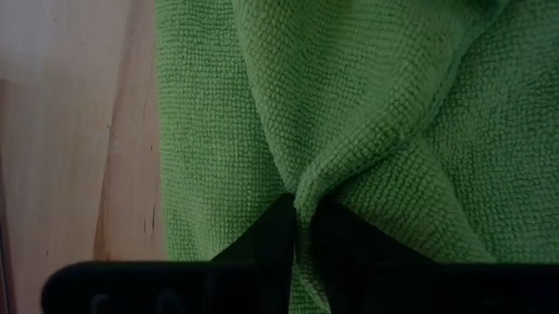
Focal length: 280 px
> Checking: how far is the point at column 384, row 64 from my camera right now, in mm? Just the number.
95
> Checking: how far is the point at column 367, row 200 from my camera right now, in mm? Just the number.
93
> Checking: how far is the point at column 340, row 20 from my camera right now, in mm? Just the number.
102
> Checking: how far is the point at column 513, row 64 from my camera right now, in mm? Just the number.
90
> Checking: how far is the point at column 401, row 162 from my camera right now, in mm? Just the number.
92
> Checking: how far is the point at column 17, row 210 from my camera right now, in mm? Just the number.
141
